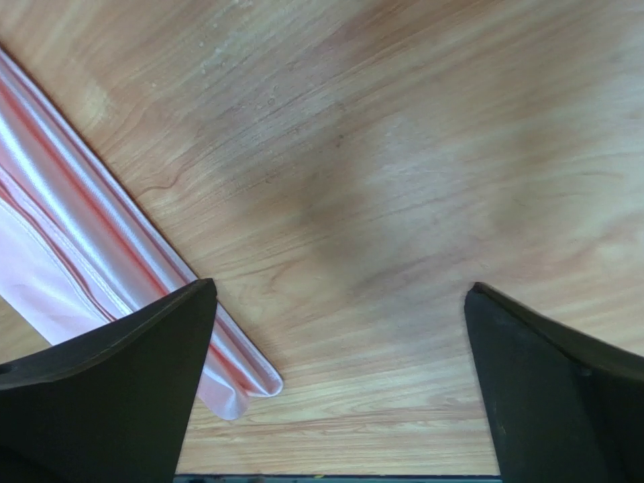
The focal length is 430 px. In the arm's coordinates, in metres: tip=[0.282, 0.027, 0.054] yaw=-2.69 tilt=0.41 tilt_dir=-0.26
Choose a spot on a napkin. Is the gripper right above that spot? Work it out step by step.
Napkin: at (25, 201)
Going straight down, the gripper lands at: (368, 225)
Offset right in the picture ~ -0.202 m
Offset up in the picture ~ -0.022 m, ignoring height (the point only appears above the landing spot because of the viewpoint)
Picture right, in the arm's axes = (cos(yaw), sin(yaw)) = (cos(-2.69), sin(-2.69)) = (-0.900, -0.436)
Picture up, in the arm's axes = (-sin(yaw), cos(yaw)) = (0.436, -0.900)
Move = offset right * picture right + offset up * picture up = -0.202 * (-0.900, -0.436) + (-0.022) * (0.436, -0.900) = (0.172, 0.108) m
New position = tip + move = (0.282, 0.027) + (0.172, 0.108) = (0.454, 0.135) m
Length of the move = sqrt(0.172**2 + 0.108**2) = 0.203 m
Lined up (within 0.02 m)? 0.203 >= 0.02, so no
